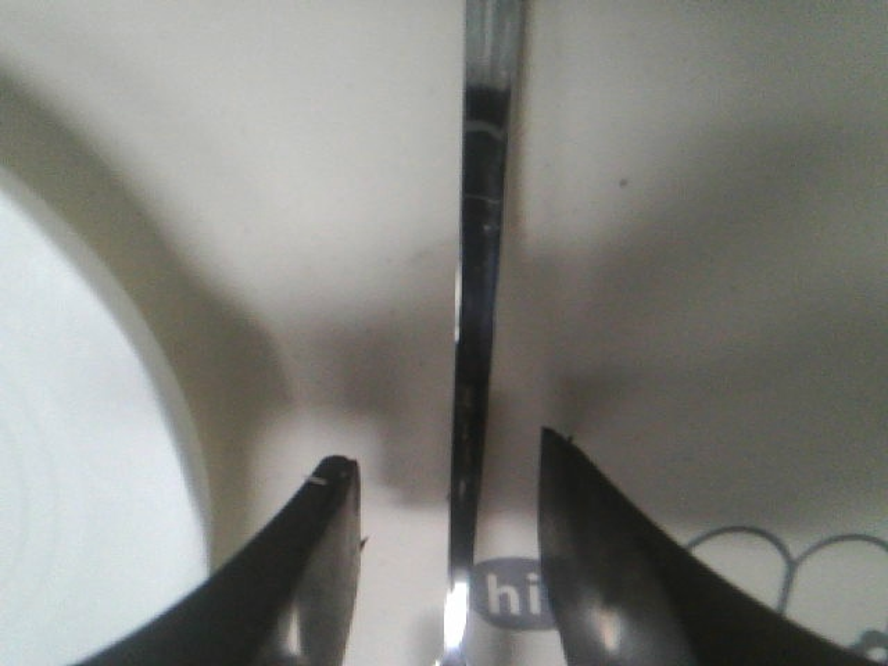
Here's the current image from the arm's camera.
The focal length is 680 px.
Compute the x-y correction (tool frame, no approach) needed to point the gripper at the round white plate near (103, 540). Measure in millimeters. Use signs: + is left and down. 75, 25
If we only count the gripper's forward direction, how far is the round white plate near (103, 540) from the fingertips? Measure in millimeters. 22
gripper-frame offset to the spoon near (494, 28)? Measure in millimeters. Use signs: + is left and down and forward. -6, -76, 25
